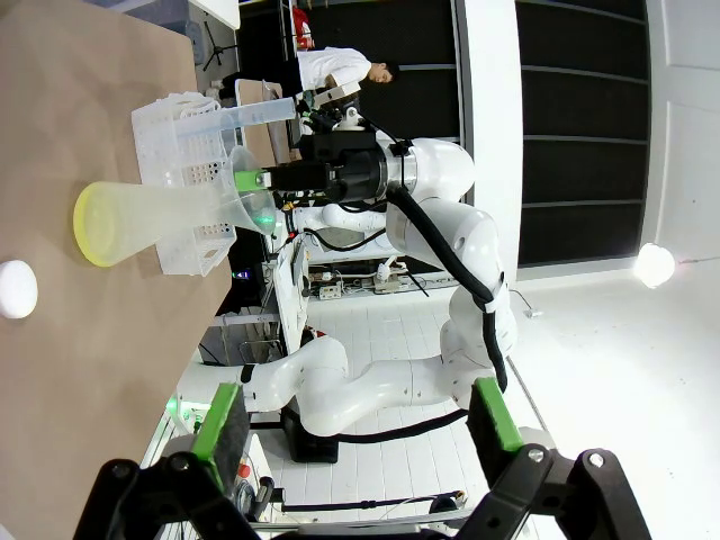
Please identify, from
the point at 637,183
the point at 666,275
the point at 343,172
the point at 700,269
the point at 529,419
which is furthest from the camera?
the point at 637,183

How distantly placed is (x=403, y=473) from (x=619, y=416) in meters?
1.999

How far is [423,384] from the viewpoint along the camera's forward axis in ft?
2.799

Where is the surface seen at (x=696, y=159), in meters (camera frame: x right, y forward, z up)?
(4.072, 3.500, 1.416)

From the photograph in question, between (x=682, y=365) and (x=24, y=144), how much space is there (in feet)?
16.154

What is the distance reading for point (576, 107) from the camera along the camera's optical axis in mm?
4240

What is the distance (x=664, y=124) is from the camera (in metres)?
4.013

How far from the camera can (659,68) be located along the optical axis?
3.772 metres

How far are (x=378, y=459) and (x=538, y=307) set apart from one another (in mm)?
2813

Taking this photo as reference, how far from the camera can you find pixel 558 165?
456.6 centimetres

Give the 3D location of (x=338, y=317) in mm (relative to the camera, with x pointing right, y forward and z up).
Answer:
(-228, 4780, -478)

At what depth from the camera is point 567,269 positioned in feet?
16.864

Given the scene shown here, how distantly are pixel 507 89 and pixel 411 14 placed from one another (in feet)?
4.612

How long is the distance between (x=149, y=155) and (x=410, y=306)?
175.62 inches

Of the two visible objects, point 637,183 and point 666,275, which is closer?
point 666,275

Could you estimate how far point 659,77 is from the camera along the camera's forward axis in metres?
3.828

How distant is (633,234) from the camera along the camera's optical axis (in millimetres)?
5002

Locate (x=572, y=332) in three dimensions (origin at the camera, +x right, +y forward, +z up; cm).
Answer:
(240.3, 410.2, -61.8)

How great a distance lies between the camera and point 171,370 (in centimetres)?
59.8

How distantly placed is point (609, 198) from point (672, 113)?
154.1 centimetres

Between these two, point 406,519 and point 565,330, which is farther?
point 565,330

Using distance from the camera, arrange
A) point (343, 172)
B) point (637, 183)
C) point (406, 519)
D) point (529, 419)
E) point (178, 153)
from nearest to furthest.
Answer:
point (343, 172), point (178, 153), point (406, 519), point (529, 419), point (637, 183)
